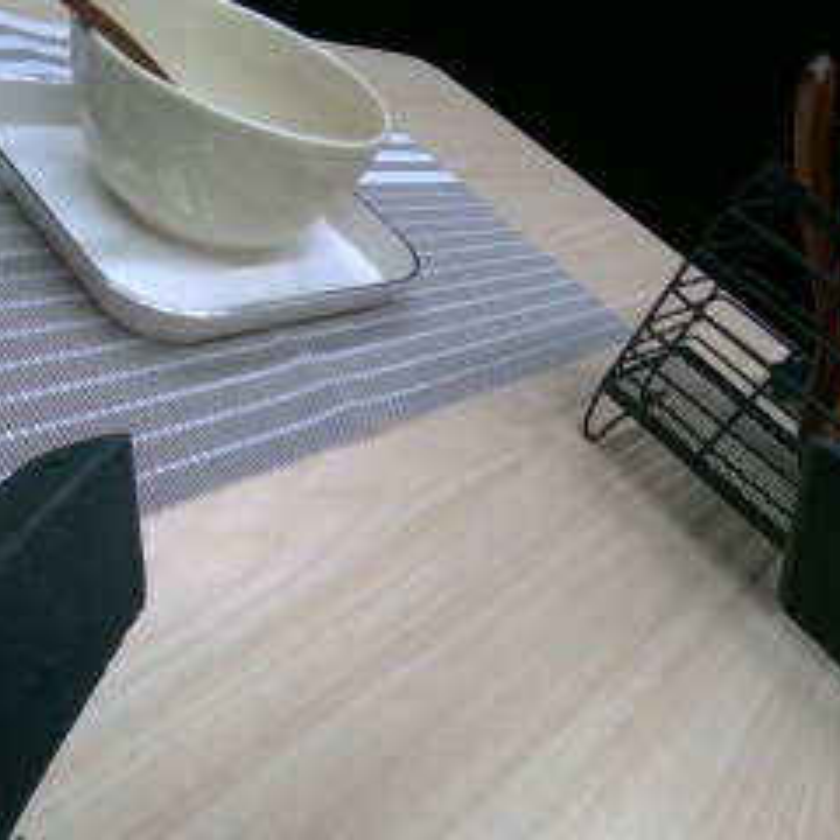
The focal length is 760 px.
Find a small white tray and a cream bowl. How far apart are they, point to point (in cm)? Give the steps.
Small white tray: at (211, 292), depth ≈ 28.4 cm
Cream bowl: at (229, 148), depth ≈ 25.0 cm
Gap across the image ≈ 4.4 cm
Depth gap = 28.4 - 25.0 = 3.4 cm
Total distance = √(gap across the image² + depth gap²) = √(4.4² + 3.4²) = 5.6 cm
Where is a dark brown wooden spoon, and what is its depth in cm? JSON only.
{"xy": [124, 40], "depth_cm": 25.1}
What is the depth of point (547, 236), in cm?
48.4
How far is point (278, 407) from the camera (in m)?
0.257
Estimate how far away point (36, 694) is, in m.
0.069
